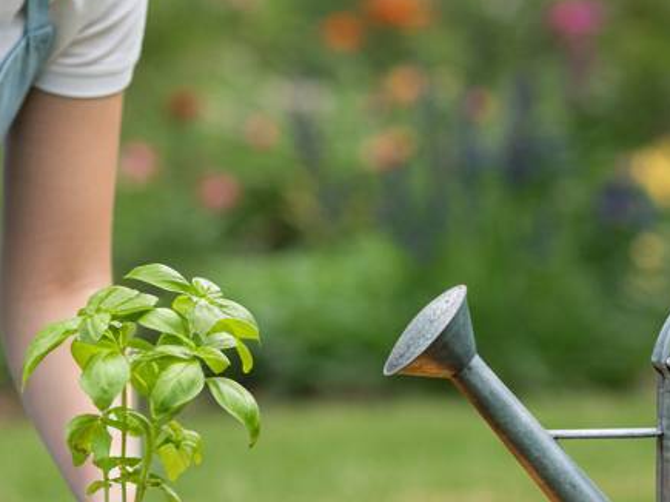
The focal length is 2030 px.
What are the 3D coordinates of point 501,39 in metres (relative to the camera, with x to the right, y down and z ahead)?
(0.79, -1.02, 9.88)

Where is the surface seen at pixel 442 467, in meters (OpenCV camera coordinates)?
(0.25, 0.51, 4.95)

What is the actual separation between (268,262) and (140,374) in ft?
17.4

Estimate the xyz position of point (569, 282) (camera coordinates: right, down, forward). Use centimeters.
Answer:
(74, 10, 670)

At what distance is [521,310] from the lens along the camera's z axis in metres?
6.67

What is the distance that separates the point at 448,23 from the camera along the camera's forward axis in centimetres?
1018

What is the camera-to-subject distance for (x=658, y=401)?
2.15 meters

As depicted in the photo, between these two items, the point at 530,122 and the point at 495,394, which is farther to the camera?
the point at 530,122

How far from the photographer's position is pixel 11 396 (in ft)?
21.0

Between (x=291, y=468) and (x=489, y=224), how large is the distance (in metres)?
2.00

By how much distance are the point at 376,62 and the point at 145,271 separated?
27.5 ft

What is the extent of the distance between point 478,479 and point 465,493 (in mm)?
251

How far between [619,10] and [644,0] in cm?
11

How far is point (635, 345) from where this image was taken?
21.8ft

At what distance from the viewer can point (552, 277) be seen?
670cm

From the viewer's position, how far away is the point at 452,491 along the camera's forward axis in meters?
4.56

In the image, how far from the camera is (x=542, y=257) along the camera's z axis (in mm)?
6734

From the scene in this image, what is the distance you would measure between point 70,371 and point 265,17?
25.9 ft

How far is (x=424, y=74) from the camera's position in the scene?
299 inches
